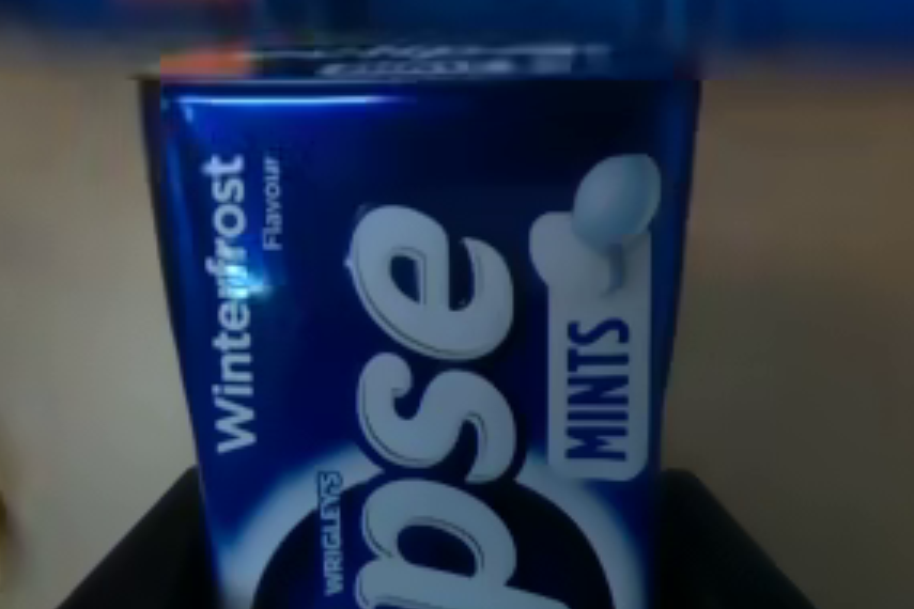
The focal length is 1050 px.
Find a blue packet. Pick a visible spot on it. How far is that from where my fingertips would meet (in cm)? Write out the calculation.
Where the fingertips would meet: pixel (473, 466), depth ≈ 9.8 cm
Blue packet: pixel (421, 197), depth ≈ 6.0 cm
Forward = object depth - fingertip depth = 6.0 - 9.8 = -3.8 cm
Right of the fingertips ≈ -0.3 cm
Down from the fingertips ≈ -2.7 cm
Total distance = √(forward² + right² + down²) = √((-3.8)² + (-0.3)² + (-2.7)²) = 4.7 cm
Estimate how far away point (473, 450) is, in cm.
6.3
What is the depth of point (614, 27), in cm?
24.2
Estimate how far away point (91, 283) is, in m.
0.256
